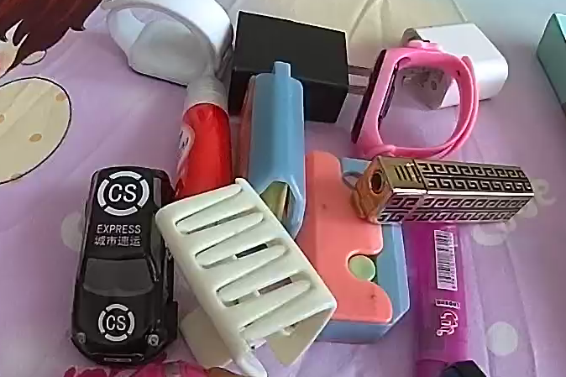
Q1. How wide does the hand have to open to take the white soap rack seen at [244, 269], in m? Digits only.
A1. 0.058

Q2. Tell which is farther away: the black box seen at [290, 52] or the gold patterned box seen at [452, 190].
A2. black box

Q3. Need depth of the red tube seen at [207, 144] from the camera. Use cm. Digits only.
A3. 18.7

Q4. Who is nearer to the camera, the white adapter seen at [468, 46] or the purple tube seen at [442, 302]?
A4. purple tube

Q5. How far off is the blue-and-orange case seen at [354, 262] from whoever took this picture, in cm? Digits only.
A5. 17.0

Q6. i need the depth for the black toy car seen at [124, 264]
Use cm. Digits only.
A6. 15.9

